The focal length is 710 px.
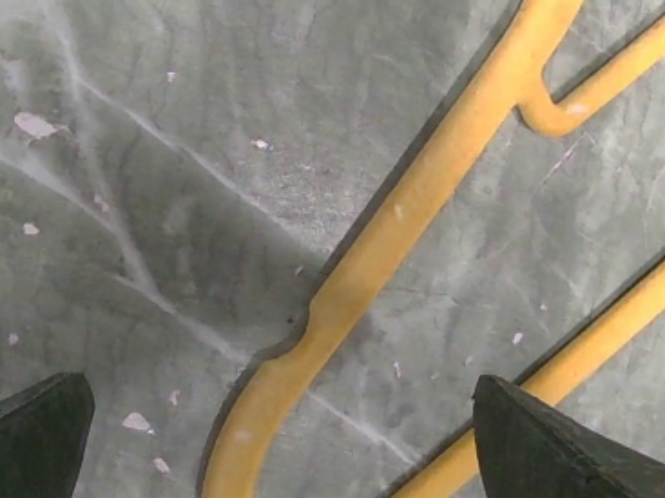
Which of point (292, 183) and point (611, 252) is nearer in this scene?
point (292, 183)

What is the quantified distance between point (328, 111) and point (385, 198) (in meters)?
0.025

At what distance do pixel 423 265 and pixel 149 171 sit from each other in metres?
0.070

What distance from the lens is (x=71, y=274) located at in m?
0.144

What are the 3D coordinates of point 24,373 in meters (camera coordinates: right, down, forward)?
(-0.064, 0.026, 0.144)

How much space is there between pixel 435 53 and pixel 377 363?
0.245ft

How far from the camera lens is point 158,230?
14.8 centimetres

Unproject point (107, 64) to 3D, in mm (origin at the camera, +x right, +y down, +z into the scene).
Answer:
(-43, -35, 137)

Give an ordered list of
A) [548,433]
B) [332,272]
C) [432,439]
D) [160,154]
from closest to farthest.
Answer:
[548,433] < [160,154] < [332,272] < [432,439]

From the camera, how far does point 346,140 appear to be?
0.526 ft

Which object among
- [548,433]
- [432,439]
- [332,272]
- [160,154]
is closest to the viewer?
[548,433]

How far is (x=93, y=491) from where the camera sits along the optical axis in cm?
15.7

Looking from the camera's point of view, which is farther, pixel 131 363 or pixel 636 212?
pixel 636 212

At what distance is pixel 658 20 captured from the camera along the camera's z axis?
184mm

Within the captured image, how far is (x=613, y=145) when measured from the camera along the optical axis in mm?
190

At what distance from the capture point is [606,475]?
87mm

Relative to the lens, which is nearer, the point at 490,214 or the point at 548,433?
the point at 548,433

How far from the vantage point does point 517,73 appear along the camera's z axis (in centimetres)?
17.0

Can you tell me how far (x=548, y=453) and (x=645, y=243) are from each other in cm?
11.6

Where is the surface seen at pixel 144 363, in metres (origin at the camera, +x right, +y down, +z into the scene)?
(-0.042, 0.025, 0.154)

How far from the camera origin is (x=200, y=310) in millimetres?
156
